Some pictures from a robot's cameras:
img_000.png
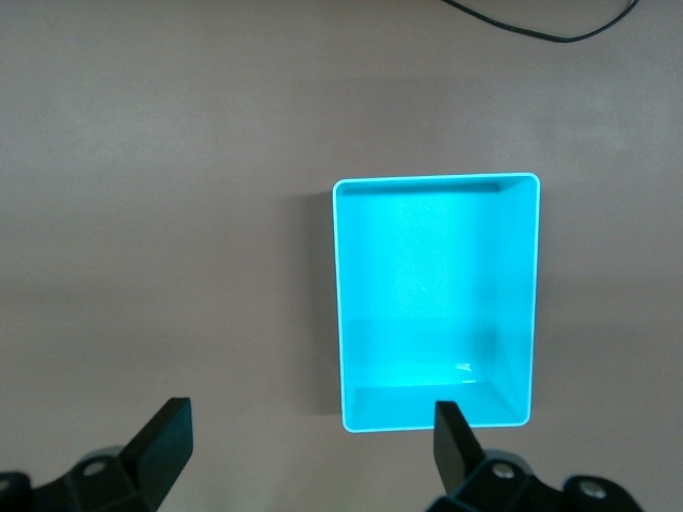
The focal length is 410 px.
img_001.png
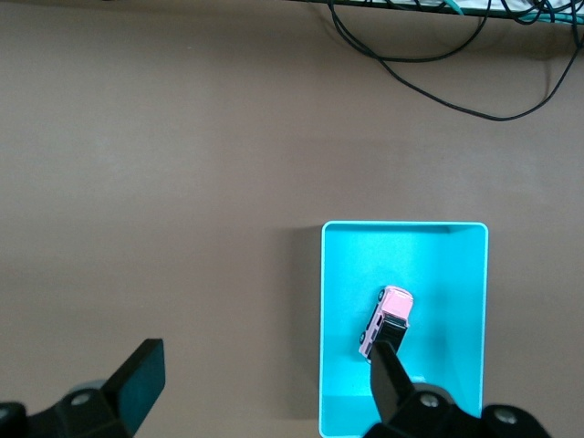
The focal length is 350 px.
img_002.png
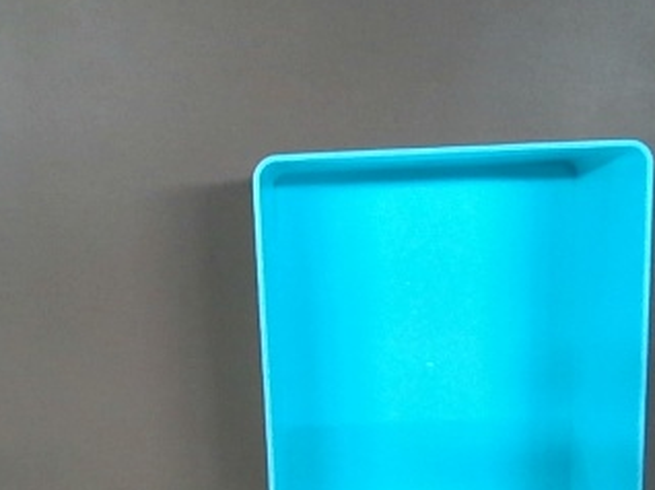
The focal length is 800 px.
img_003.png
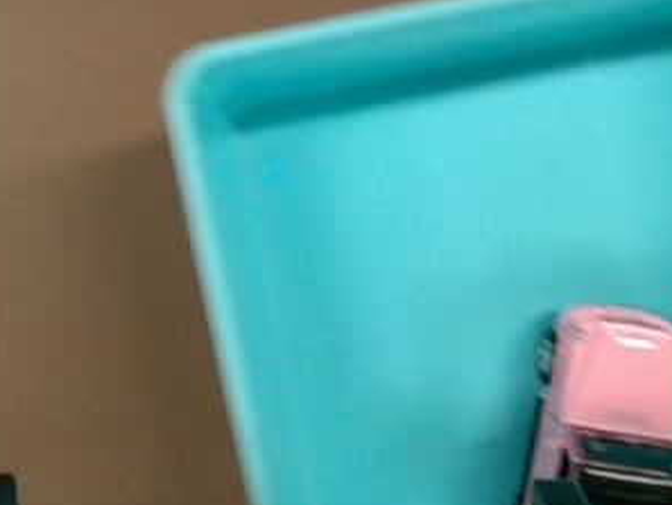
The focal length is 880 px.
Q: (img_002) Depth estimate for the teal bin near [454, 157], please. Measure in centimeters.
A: About 50.5 cm.
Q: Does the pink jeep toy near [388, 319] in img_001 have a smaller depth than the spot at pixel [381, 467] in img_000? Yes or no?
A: Yes.
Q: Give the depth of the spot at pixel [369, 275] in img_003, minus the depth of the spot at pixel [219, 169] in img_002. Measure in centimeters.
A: -23.9 cm.
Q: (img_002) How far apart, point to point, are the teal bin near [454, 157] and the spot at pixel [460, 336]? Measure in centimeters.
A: About 15.6 cm.
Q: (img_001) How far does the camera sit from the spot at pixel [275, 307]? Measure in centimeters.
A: About 60.4 cm.
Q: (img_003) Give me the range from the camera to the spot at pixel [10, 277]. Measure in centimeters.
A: About 34.9 cm.
